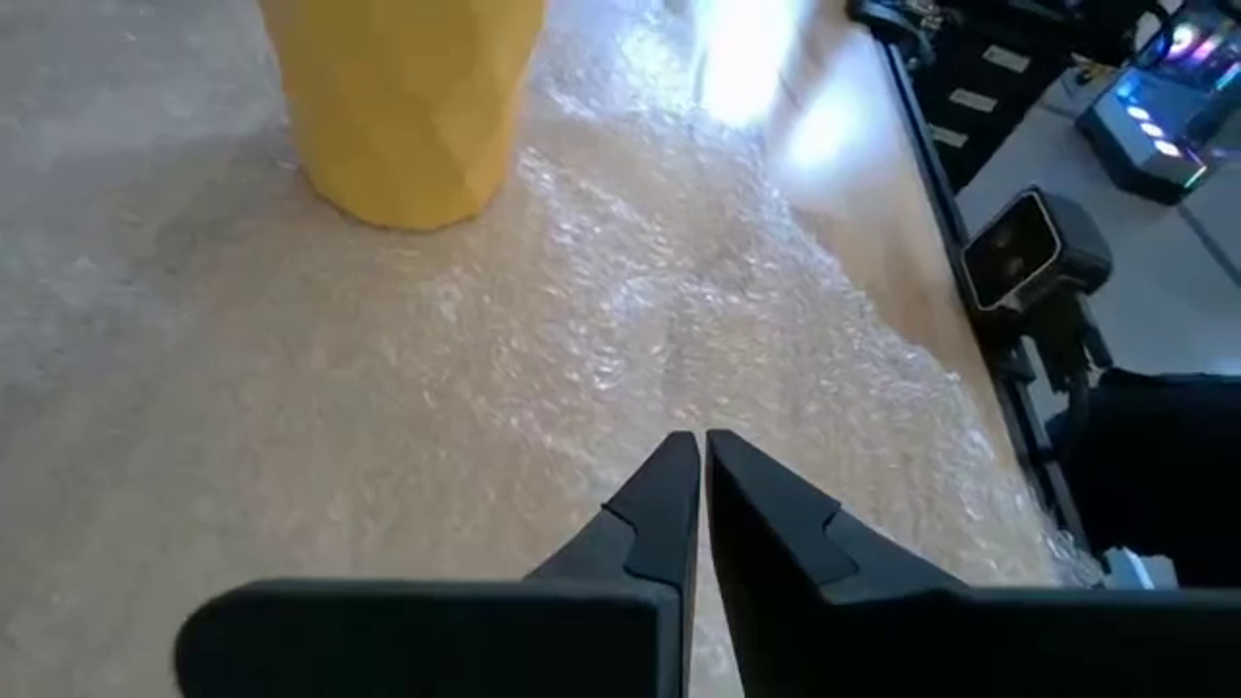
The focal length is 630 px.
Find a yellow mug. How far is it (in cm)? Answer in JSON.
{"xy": [402, 68], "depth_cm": 17.1}
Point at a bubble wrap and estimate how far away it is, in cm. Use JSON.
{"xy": [320, 396], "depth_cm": 17.8}
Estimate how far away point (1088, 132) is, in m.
2.358
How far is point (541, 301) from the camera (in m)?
0.223
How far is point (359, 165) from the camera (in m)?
0.200
